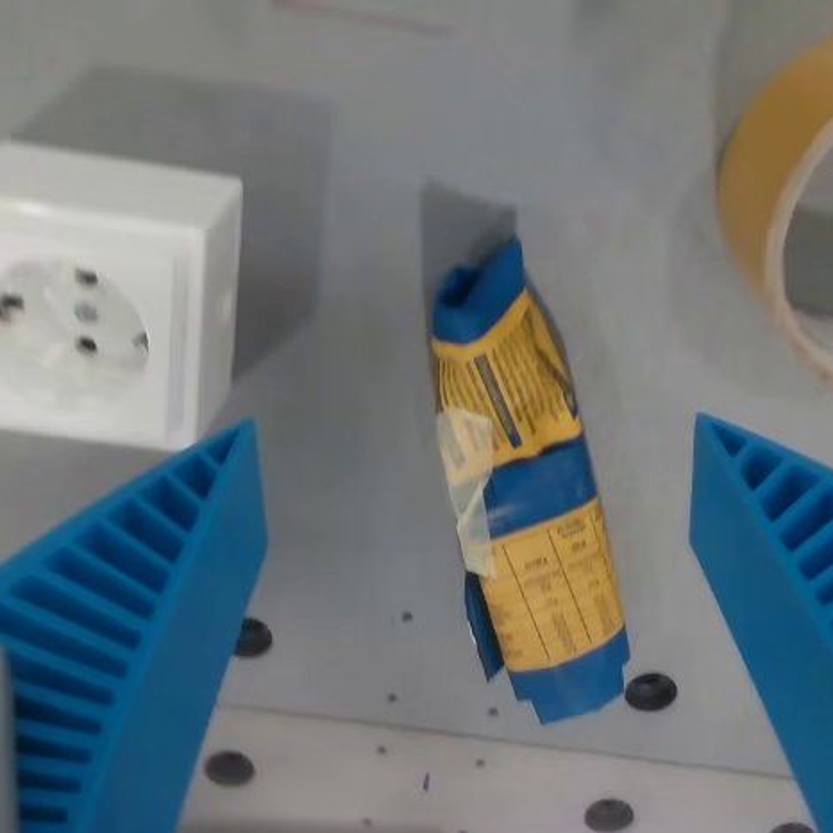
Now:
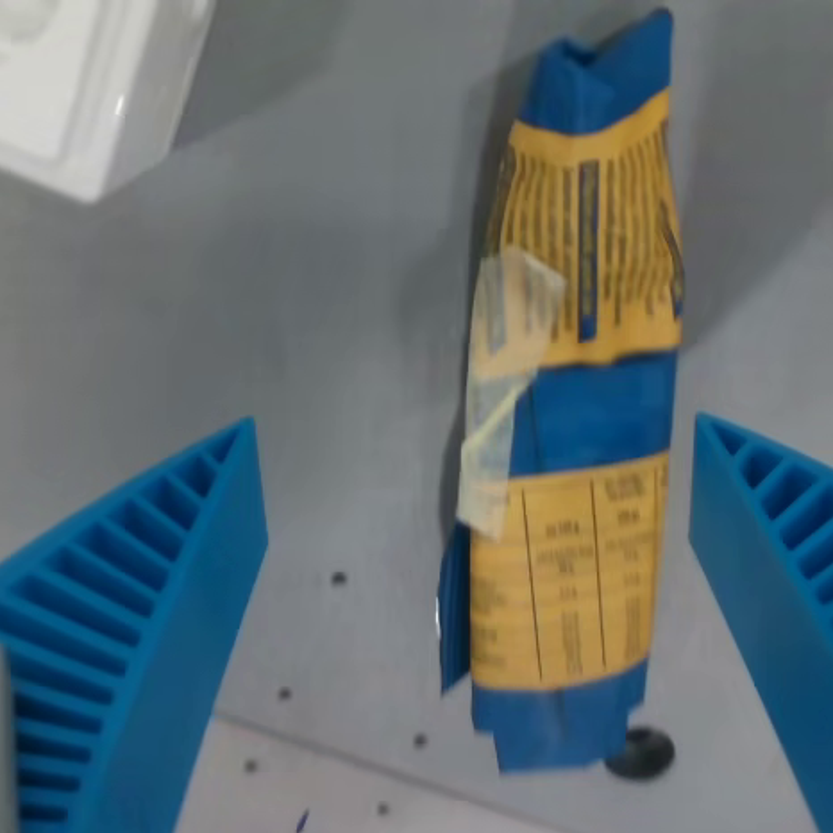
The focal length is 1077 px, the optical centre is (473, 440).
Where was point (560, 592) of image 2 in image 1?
[546, 602]
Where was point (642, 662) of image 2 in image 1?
[620, 633]
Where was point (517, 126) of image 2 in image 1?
[433, 339]
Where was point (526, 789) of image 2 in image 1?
[576, 730]
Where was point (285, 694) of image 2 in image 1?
[392, 698]
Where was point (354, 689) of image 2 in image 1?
[438, 686]
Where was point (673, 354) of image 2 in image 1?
[580, 438]
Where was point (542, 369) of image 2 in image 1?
[495, 468]
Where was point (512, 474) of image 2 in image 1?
[492, 536]
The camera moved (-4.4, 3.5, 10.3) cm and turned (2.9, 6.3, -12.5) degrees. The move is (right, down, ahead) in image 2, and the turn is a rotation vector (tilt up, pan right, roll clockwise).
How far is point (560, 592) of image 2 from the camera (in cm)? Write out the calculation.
Same point in image 1: (546, 602)
Lens distortion: small
With the camera's turn undone = (546, 602) rotated by (-2.9, -6.3, 12.5) degrees = (385, 657)
Parallax in x = 385 − 560 = -175 px
Pixels from centre = 385 − 473 = -88 px
Depth = (focal length × move right − pixels from centre × move ahead) ÷ parallax = (1077 × (-4.4) − (-88) × 10.3) ÷ (-175) = (-4738.8 − (-906.4)) ÷ (-175) = -3832.4 ÷ (-175) = 21.9 cm
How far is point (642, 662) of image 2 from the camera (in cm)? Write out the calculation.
Same point in image 1: (620, 633)
Lens distortion: small
With the camera's turn undone = (620, 633) rotated by (-2.9, -6.3, 12.5) degrees = (451, 703)
Parallax in x = 451 − 642 = -191 px
Pixels from centre = 451 − 473 = -22 px
Depth = (focal length × move right − pixels from centre × move ahead) ÷ parallax = (1077 × (-4.4) − (-22) × 10.3) ÷ (-191) = (-4738.8 − (-226.6)) ÷ (-191) = -4512.2 ÷ (-191) = 23.6 cm
